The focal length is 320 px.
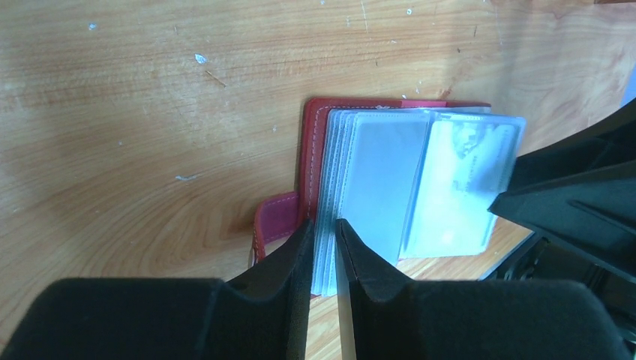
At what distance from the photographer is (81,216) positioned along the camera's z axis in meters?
0.10

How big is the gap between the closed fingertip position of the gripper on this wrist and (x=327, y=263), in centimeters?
2.3

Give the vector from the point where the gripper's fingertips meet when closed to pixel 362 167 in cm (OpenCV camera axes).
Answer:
(1.9, -2.6, 0.4)

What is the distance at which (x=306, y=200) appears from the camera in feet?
0.48

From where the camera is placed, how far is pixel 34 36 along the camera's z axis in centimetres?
7.8

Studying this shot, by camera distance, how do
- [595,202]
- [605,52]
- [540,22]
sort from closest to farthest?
1. [595,202]
2. [540,22]
3. [605,52]

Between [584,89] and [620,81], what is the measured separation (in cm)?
16.4

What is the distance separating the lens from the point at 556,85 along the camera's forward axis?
1.003 feet

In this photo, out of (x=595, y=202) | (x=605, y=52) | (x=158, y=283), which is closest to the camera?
(x=158, y=283)

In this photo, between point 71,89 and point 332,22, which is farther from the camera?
point 332,22

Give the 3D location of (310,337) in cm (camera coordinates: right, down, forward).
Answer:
(-0.8, 9.0, 18.8)

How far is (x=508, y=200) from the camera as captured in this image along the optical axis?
180mm

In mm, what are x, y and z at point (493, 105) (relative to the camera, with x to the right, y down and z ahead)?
(126, -58, 238)

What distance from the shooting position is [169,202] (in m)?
0.11

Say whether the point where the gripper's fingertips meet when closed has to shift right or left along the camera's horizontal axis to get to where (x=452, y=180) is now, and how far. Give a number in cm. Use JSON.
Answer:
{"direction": "right", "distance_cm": 7.7}

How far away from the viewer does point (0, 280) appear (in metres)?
0.09

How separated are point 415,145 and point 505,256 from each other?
290mm

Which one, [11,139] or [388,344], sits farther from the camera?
[11,139]

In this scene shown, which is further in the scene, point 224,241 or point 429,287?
point 224,241

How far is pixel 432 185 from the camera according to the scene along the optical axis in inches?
7.42

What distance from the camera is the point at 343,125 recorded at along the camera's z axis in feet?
0.46

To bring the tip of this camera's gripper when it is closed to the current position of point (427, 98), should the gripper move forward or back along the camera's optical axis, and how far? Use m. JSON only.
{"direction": "forward", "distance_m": 0.036}

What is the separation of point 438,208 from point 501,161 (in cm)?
4.8

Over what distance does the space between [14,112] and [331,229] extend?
0.12 metres

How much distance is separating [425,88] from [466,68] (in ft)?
0.14

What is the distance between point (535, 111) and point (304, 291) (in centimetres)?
29.5

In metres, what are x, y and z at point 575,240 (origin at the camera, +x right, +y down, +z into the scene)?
(0.140, 0.032, 0.178)
